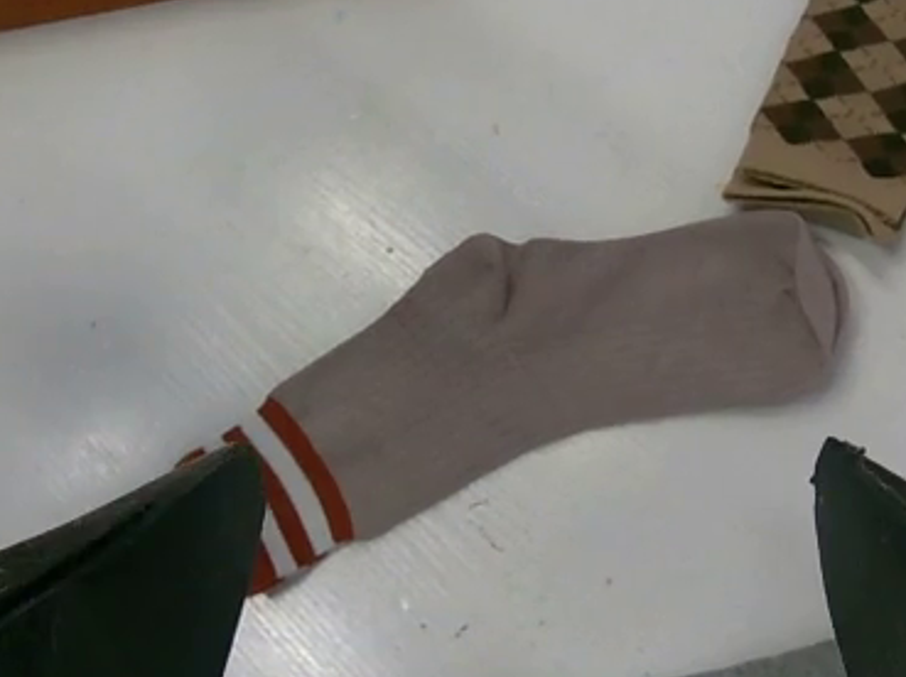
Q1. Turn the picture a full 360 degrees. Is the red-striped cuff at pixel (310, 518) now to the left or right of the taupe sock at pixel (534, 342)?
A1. left

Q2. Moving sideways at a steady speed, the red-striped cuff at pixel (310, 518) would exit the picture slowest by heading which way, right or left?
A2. right

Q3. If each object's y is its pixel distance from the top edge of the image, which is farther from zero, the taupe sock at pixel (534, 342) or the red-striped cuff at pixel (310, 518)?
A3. the red-striped cuff

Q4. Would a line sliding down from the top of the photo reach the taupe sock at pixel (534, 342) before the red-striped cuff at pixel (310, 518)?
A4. yes

